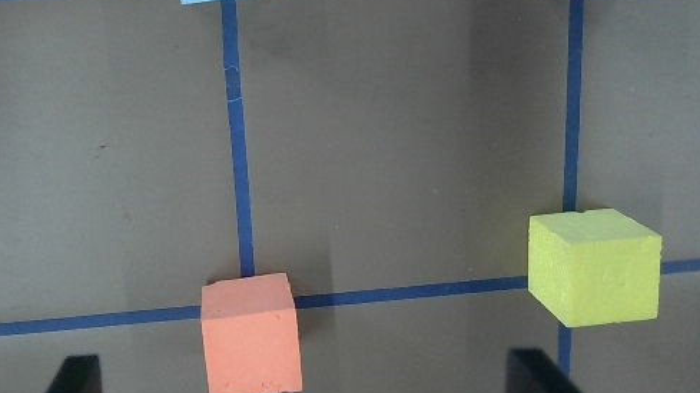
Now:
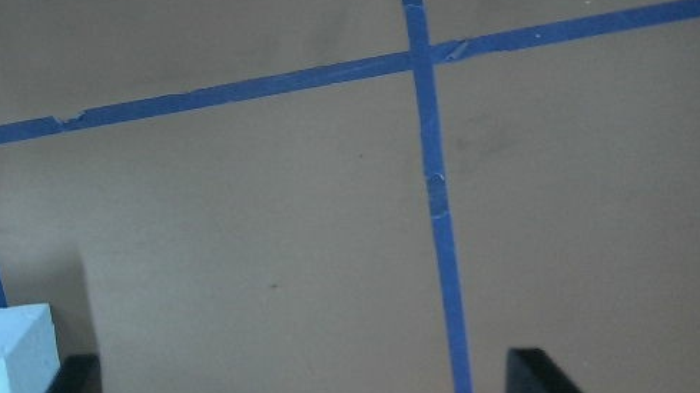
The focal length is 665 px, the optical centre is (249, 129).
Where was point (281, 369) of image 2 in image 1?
[103, 215]
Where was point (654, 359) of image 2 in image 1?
[389, 226]
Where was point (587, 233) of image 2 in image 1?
[343, 123]
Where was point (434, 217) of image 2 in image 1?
[229, 101]
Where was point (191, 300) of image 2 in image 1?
[34, 153]
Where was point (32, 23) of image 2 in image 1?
out of view
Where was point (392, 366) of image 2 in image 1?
[192, 218]
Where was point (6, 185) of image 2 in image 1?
out of view
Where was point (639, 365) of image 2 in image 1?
[377, 230]
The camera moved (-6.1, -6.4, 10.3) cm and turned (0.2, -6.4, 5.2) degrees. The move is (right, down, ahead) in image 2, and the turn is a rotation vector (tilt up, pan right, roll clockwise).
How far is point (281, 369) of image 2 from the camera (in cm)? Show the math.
Match in image 1: (103, 215)
Lens distortion: small
Without the rotation = (103, 215) rotated by (-0.2, 6.4, -5.2) degrees = (187, 225)
Parallax in y = 225 − 369 = -144 px
Pixels from centre = 225 − 129 = 96 px
Depth = (focal length × move down − pixels from centre × move ahead) / parallax = (665 × (-6.4) − 96 × 10.3) / (-144) = (-4256 − 988.8) / (-144) = -5244.8 / (-144) = 36.4 cm
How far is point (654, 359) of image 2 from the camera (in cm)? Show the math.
Match in image 1: (389, 226)
Lens distortion: small
Without the rotation = (389, 226) rotated by (-0.2, 6.4, -5.2) degrees = (477, 214)
Parallax in x = 477 − 654 = -177 px
Pixels from centre = 477 − 249 = 228 px
Depth = (focal length × move right − pixels from centre × move ahead) / parallax = (665 × (-6.1) − 228 × 10.3) / (-177) = (-4056.5 − 2348.4) / (-177) = -6404.9 / (-177) = 36.2 cm
